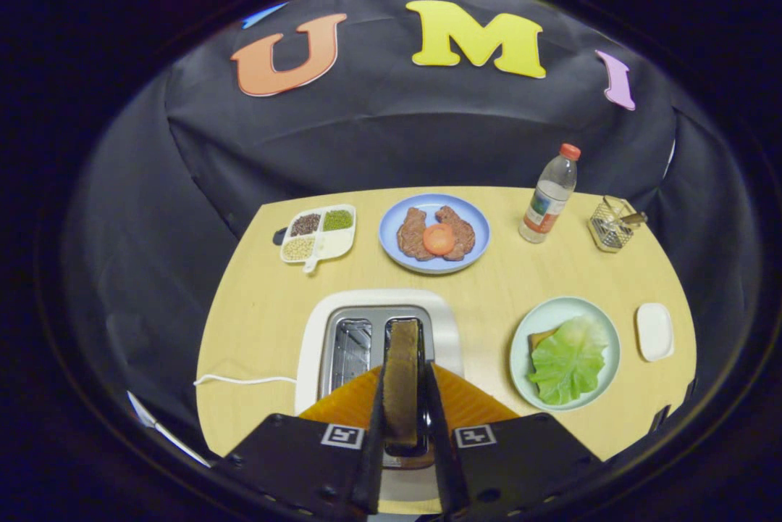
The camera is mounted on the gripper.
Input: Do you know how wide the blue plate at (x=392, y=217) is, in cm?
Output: Around 21.1 cm, I'd say.
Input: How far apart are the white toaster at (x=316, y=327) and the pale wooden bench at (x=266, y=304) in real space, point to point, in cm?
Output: About 29.2 cm.
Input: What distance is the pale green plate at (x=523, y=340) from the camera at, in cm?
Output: The camera is 29.2 cm from the pale green plate at (x=523, y=340).
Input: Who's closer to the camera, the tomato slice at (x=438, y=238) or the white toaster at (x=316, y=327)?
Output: The white toaster is closer.
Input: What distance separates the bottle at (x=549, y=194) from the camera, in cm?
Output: The depth is 32.3 cm.
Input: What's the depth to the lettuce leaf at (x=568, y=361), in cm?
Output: The lettuce leaf at (x=568, y=361) sits about 23.9 cm away.
